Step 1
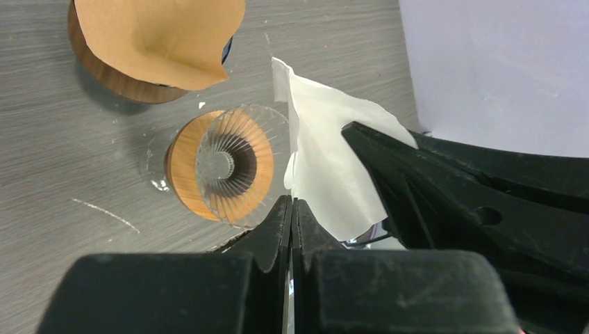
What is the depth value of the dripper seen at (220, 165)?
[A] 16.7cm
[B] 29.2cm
B
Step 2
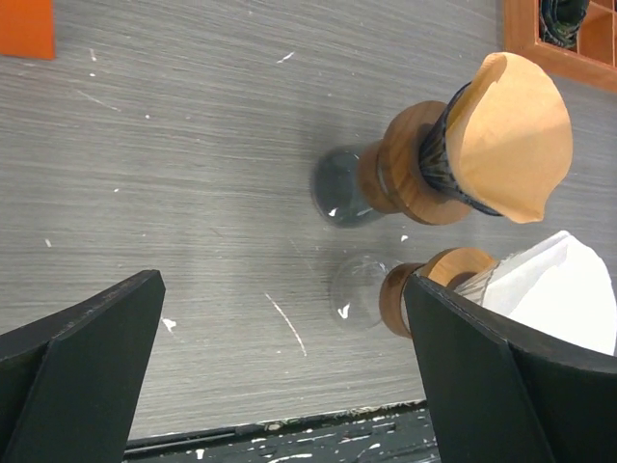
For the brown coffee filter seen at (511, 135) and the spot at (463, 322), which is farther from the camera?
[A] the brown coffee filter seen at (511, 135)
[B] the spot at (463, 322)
A
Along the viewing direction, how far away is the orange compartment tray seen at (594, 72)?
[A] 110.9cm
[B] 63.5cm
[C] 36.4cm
B
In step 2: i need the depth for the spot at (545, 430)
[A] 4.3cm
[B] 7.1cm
B
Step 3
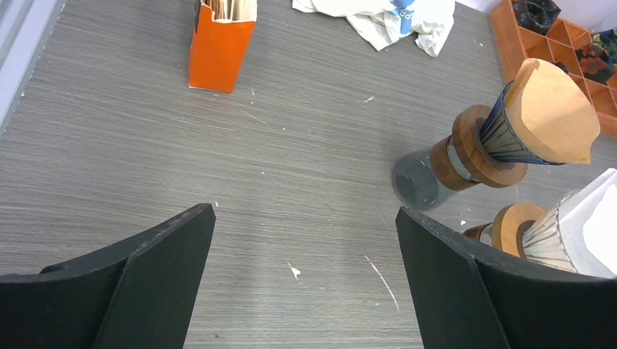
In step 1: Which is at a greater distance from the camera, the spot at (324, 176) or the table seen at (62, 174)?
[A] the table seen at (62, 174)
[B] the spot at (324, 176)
A
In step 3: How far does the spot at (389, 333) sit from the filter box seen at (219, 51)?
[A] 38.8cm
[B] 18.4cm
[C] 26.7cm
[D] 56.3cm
A
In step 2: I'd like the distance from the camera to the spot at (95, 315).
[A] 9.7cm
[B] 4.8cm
A
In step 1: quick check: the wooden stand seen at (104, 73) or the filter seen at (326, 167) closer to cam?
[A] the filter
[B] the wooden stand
A
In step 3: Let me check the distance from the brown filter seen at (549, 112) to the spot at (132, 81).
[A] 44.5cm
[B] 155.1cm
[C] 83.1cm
A
